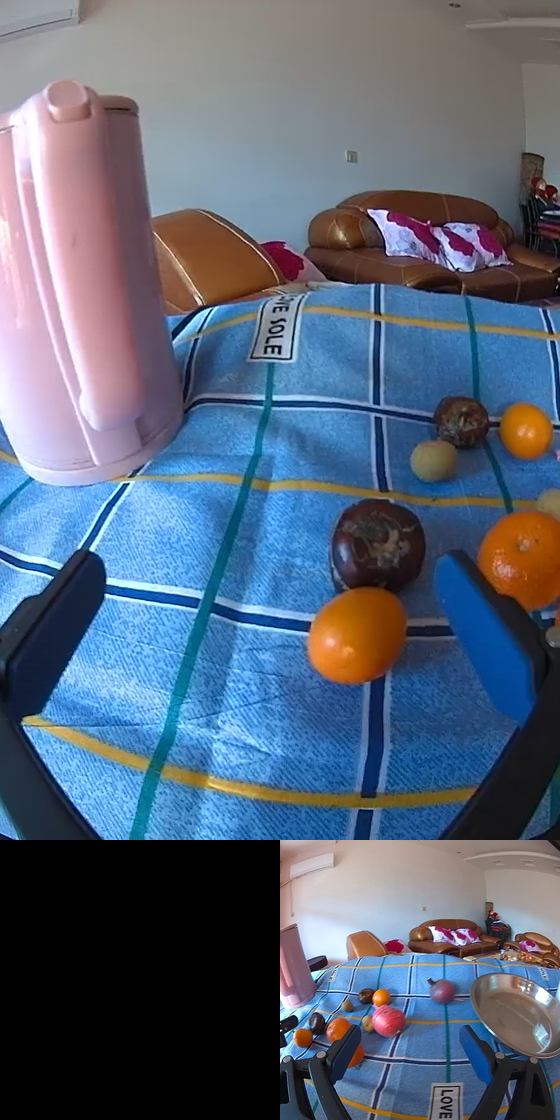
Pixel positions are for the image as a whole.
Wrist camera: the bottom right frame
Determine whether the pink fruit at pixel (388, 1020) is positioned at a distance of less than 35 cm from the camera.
Yes.
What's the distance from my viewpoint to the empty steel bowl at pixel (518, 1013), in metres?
0.219 m.
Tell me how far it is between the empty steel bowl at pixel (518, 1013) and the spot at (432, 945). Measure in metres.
2.017 m.
